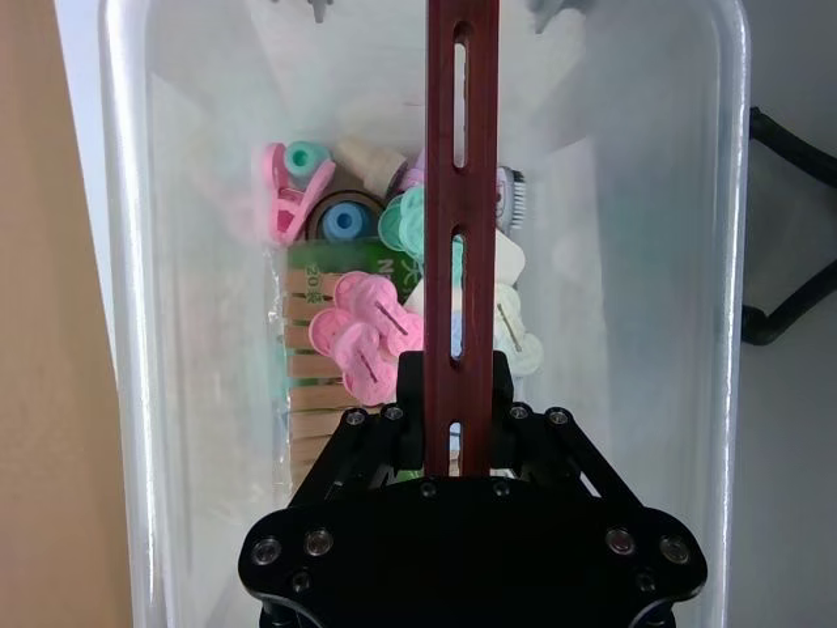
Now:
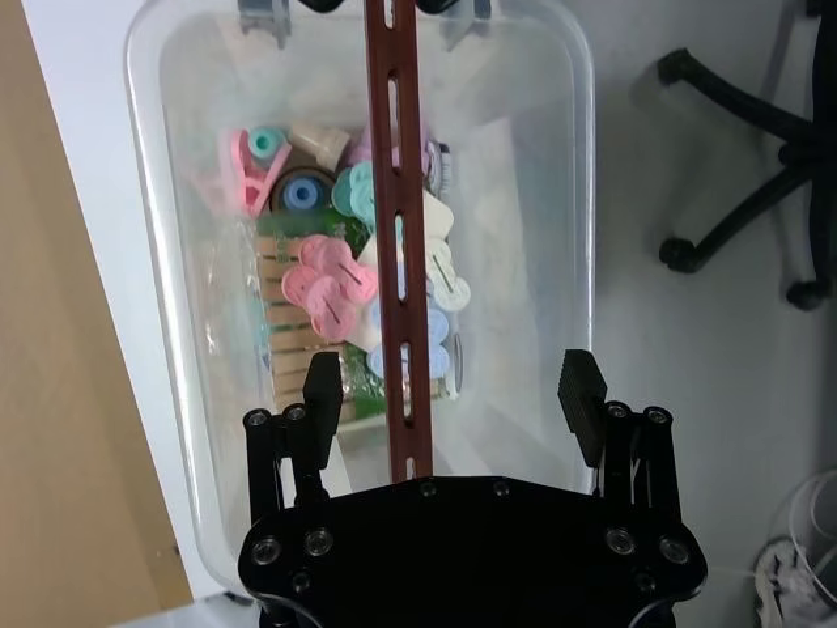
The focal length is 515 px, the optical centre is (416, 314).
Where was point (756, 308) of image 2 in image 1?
out of view
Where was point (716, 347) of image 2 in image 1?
[790, 431]
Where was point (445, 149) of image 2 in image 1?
[519, 178]
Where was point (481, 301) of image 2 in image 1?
[555, 367]
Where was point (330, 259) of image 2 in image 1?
[370, 302]
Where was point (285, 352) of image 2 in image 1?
[308, 412]
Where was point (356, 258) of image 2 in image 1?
[402, 302]
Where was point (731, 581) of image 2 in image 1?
out of view
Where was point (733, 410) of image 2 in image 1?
[811, 506]
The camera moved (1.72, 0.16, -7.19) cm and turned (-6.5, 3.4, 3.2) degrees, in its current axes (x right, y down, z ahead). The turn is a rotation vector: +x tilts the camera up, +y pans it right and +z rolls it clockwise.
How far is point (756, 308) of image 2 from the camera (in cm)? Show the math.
Match in image 1: out of view, so can't triangulate
Depth ≈ 111.1 cm
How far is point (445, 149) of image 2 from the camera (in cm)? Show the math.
Match in image 1: (519, 178)
Lens distortion: small
Without the rotation = (519, 178) rotated by (6.5, -3.4, -3.2) degrees = (481, 110)
Disparity in y = 110 − 149 = -39 px
Pixels from centre = 110 − 314 = -204 px
Depth = (focal length × move down − pixels from centre × move ahead) ÷ disparity = (515 × 0.16 − (-204) × (-7.19)) ÷ (-39) = (82.4 − 1466.76) ÷ (-39) = -1384.36 ÷ (-39) = 35.5 cm
